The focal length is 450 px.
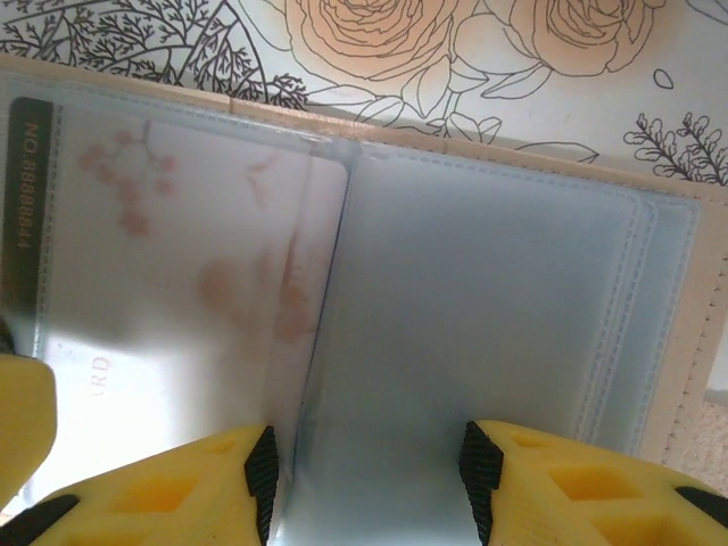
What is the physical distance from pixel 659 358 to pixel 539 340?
0.02 metres

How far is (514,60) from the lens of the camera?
0.09m

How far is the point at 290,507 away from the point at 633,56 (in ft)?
0.38

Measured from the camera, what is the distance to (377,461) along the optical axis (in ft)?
0.30

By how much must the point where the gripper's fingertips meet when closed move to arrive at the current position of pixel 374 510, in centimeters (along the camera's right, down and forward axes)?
(0.0, 1.5, 0.1)

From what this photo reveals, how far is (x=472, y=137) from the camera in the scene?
0.09 m

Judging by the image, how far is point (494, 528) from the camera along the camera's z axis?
0.256 ft

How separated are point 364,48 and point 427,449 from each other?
0.08 metres

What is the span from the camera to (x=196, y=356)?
9.1cm

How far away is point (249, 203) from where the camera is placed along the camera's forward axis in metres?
0.09

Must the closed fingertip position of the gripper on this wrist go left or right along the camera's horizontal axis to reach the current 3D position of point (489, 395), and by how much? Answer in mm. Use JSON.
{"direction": "right", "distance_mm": 23}

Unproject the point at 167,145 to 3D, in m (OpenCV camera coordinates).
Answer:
(-0.039, -0.025, 0.085)

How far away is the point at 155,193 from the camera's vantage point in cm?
8.7

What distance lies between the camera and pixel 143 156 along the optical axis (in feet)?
0.28

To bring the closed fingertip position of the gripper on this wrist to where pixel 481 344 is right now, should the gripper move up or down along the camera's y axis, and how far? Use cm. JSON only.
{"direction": "up", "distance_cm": 2.2}

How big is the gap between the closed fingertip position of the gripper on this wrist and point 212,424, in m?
0.03

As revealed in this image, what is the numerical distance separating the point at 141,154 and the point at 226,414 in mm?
55

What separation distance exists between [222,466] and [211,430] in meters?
0.03

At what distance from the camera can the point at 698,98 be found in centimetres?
8.5

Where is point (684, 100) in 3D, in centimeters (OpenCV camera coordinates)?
(6.2, -3.4, 8.6)

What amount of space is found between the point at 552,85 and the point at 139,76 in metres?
0.09

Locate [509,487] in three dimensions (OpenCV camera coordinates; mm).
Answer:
(22, 34, 70)
